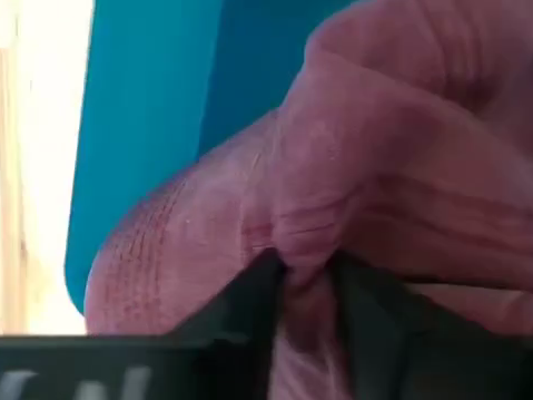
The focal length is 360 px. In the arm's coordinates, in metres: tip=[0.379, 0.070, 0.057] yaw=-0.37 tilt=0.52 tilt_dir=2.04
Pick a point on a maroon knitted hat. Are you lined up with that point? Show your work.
Maroon knitted hat: pixel (382, 191)
Spot straight below the gripper: (306, 268)
Gap right in the image ~ 0.022 m
Gap up in the image ~ 0.023 m
Image right, in the arm's axes = (cos(yaw), sin(yaw)) = (cos(-0.37), sin(-0.37)) = (0.932, -0.362)
Image up, in the arm's axes = (-sin(yaw), cos(yaw)) = (0.362, 0.932)
Move = gap right * image right + gap up * image up = 0.022 * (0.932, -0.362) + 0.023 * (0.362, 0.932) = (0.029, 0.013) m
Goal = tip + move = (0.379, 0.070) + (0.029, 0.013) = (0.408, 0.083) m
Length of the move = sqrt(0.029**2 + 0.013**2) = 0.032 m
Lined up (within 0.02 m)? 0.032 >= 0.02, so no
